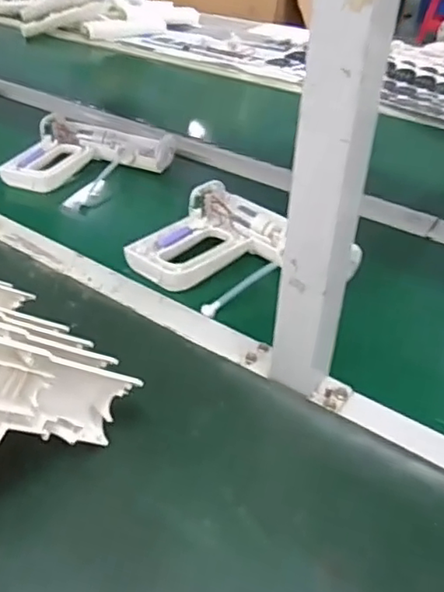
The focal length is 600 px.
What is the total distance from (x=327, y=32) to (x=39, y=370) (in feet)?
0.999

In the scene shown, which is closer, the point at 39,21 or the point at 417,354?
the point at 417,354

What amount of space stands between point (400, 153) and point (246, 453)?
804 millimetres

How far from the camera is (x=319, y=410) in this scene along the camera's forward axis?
55.2cm

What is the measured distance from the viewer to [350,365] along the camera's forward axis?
0.885 m

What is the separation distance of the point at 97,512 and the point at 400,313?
1.784ft

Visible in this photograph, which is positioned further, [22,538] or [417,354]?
[417,354]

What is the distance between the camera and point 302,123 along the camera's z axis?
0.420 m

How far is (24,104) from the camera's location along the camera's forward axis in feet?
3.831

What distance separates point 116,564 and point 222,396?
0.563 ft

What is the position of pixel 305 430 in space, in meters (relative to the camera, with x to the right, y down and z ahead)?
(0.069, 0.113, 0.535)

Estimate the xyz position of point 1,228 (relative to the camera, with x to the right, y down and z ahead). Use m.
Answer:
(-0.289, -0.089, 0.759)

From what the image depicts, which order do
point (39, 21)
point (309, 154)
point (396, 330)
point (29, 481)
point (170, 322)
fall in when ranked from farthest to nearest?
point (39, 21) → point (396, 330) → point (170, 322) → point (29, 481) → point (309, 154)

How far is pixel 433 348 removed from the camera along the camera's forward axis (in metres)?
0.878

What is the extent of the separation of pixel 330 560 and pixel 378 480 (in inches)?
3.04

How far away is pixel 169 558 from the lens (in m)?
0.446

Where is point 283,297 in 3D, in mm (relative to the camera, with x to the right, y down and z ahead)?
(50, 0, 514)

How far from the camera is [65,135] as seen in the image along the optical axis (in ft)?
3.174

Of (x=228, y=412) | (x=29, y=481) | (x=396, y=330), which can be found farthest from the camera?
(x=396, y=330)

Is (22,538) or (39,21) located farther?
(39,21)

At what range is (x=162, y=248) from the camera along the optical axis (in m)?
0.712

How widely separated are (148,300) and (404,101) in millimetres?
719

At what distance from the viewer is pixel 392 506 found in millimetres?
481
